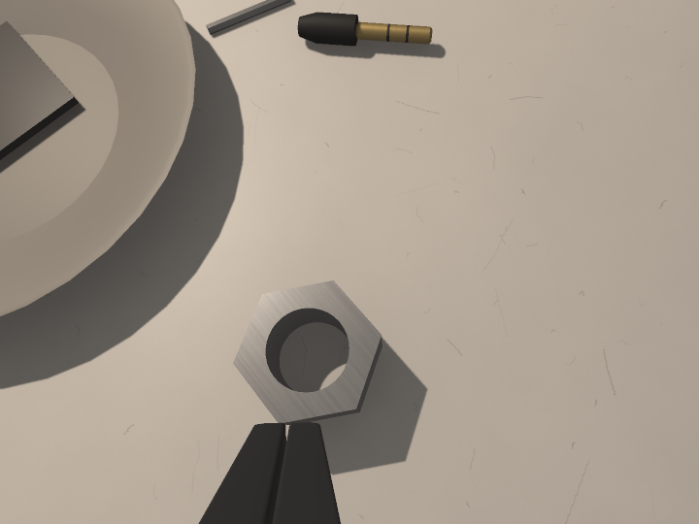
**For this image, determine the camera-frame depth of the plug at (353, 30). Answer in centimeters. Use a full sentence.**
The camera is separated from the plug at (353, 30) by 20.0 cm.

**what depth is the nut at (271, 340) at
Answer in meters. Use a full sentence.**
The z-distance from the camera to the nut at (271, 340) is 0.157 m.

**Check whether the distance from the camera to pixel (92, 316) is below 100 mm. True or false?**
False.

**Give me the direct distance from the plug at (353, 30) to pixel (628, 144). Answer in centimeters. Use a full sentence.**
The estimated distance from pixel (628, 144) to the plug at (353, 30) is 11.1 cm.

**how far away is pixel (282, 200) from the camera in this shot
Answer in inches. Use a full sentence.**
The camera is separated from pixel (282, 200) by 7.5 in.

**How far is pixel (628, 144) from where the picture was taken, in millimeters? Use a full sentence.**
The z-distance from the camera to pixel (628, 144) is 187 mm.

